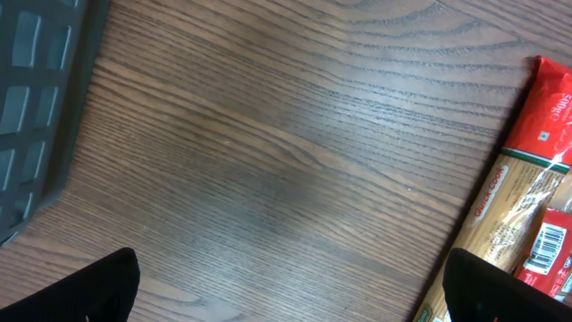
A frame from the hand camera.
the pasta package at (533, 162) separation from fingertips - 20cm
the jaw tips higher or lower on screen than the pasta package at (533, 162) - lower
